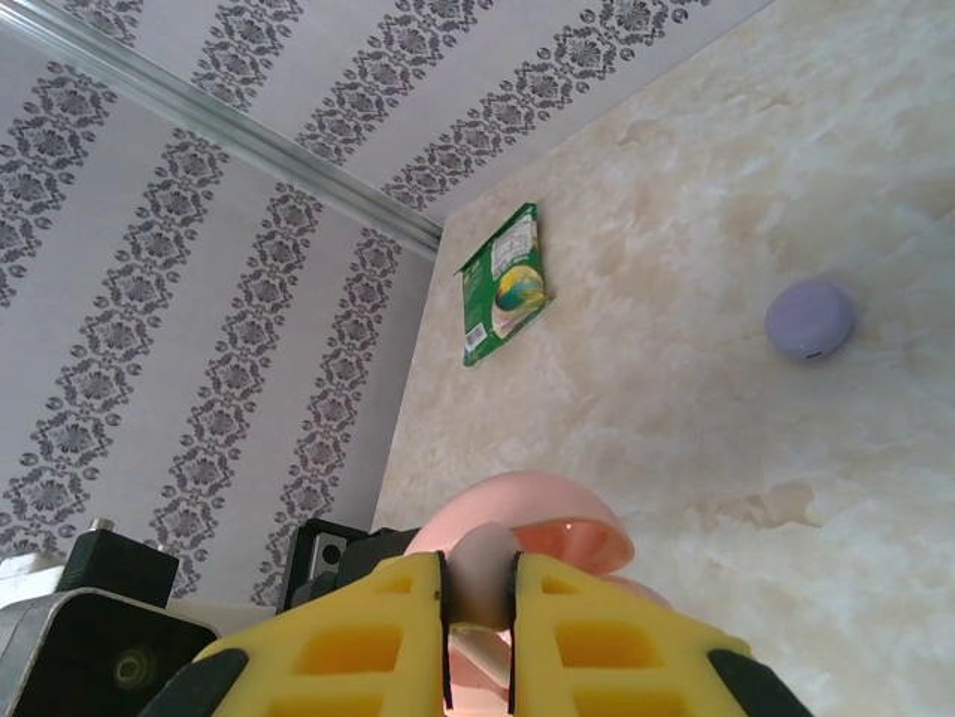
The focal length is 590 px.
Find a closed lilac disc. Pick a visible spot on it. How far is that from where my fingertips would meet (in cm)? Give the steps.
Where the fingertips would meet: at (481, 586), depth ≈ 9.3 cm
Closed lilac disc: at (809, 317), depth ≈ 34.7 cm
Ahead = object depth - fingertip depth = 34.7 - 9.3 = 25.4 cm
Right of the fingertips ≈ 19.7 cm
Down from the fingertips ≈ -6.4 cm
Straight-line distance = √(ahead² + right² + down²) = √(25.4² + 19.7² + (-6.4)²) = 32.8 cm
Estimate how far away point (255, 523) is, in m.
0.707
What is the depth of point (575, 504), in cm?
9.8
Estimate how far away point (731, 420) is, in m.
0.387
